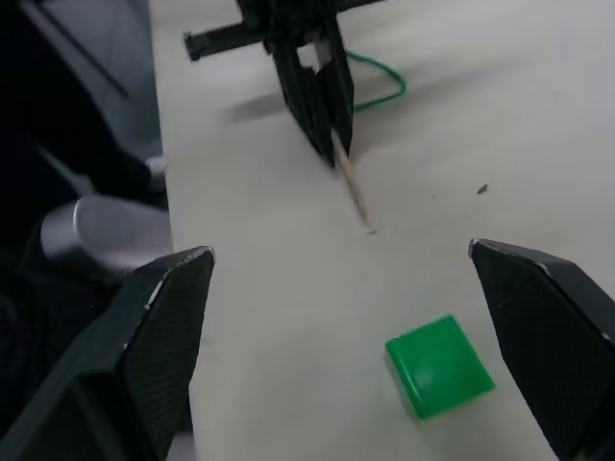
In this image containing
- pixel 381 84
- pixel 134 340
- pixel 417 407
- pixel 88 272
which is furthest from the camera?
pixel 88 272

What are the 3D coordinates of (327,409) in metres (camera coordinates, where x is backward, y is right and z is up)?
(-0.137, 0.007, -0.066)

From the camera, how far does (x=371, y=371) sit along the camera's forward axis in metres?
0.141

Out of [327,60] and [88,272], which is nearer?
[327,60]

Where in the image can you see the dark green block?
(437, 367)

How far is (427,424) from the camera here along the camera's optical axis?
12.8 cm

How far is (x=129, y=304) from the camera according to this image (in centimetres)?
6.5

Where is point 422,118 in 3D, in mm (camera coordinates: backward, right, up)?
(-209, 64, 61)

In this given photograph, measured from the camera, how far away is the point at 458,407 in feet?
0.414

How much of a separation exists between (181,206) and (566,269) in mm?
179

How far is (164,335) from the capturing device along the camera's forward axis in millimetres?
68

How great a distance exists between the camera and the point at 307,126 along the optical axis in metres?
0.192

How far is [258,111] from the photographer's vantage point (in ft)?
0.753

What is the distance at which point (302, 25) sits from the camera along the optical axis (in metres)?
0.189

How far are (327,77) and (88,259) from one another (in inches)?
11.78

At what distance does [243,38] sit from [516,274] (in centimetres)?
18.1

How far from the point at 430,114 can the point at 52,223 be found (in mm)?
361

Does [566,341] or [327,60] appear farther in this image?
[327,60]
